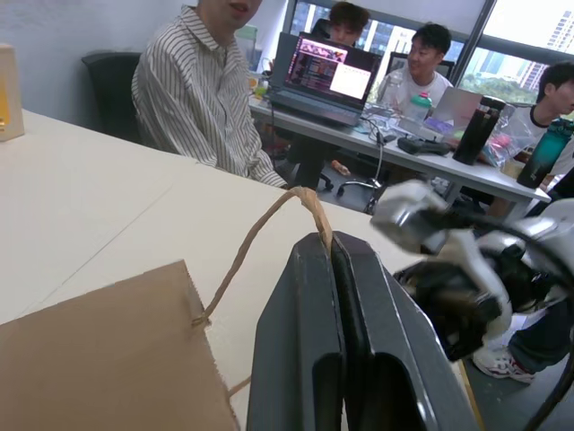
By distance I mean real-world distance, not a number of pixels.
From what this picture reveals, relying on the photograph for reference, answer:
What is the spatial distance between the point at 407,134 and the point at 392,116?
227mm

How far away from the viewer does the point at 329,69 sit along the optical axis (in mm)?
1231

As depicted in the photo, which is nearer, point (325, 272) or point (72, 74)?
point (325, 272)

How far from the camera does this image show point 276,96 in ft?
3.872

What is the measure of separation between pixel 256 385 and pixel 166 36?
88.3 cm

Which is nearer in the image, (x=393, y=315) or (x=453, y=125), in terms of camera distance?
(x=393, y=315)

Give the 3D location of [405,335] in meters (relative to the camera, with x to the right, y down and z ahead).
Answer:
(0.021, 0.021, 0.061)

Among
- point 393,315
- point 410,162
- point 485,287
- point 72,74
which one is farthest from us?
point 410,162

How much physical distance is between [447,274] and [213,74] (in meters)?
0.849

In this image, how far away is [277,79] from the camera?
129.3 centimetres

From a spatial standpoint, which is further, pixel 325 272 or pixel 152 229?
pixel 152 229

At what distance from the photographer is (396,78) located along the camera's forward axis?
152.8 cm

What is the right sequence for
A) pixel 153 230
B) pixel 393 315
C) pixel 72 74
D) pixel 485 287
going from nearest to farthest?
1. pixel 393 315
2. pixel 485 287
3. pixel 153 230
4. pixel 72 74

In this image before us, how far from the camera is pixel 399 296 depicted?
68 mm

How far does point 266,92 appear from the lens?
120.1 cm

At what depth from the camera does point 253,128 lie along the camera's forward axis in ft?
3.382

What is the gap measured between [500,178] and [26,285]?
3.927 feet

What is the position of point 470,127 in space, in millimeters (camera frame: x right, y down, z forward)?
(583, -282, 1096)

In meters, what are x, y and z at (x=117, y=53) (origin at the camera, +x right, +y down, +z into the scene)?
(-0.421, -0.414, 0.887)

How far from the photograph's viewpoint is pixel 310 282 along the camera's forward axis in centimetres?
6.8

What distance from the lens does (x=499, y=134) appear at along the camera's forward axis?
3.883ft

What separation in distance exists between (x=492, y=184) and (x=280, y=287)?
116.1 centimetres

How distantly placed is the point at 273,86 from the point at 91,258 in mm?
1029
